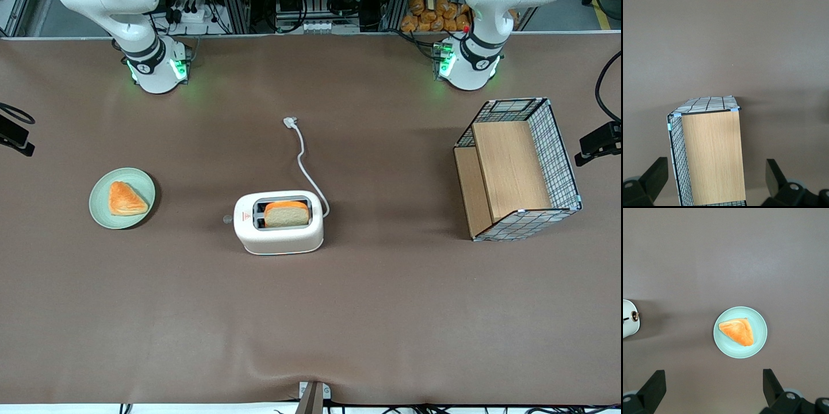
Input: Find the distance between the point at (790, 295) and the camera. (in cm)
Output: about 61.4 cm
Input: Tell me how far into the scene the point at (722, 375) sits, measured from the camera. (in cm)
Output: about 65.9 cm
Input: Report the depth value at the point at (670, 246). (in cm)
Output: about 59.1 cm
